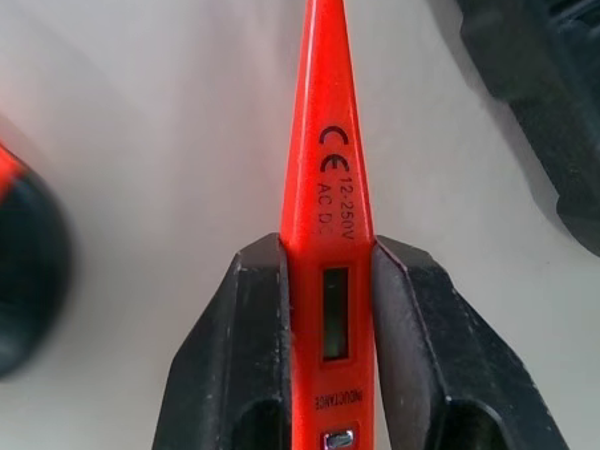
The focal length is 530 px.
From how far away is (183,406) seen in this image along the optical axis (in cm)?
6.1

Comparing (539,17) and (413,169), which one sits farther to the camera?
(413,169)

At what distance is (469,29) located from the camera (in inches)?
4.15

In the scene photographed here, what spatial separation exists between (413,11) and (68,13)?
0.067 m

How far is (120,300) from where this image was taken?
0.099 m

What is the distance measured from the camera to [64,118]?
0.094 metres

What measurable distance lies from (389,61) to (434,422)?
0.072 m

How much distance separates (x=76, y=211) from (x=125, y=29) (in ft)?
0.114

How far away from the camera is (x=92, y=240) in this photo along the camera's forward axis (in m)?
0.097

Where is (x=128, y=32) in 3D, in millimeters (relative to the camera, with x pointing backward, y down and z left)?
(-95, -35, 32)

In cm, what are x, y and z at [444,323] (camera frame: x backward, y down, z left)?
(-7.1, 1.3, -1.9)

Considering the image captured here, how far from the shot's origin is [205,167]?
100 mm

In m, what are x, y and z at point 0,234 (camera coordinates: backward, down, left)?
(-0.089, 0.002, 0.052)

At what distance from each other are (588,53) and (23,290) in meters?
0.114

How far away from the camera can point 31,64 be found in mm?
92

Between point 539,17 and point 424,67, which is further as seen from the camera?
point 424,67

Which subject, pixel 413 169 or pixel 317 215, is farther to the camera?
pixel 413 169

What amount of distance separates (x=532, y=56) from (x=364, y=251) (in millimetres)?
45

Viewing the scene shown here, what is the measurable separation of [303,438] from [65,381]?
0.152 ft

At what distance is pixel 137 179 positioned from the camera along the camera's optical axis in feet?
0.320

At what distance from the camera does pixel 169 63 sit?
0.097m
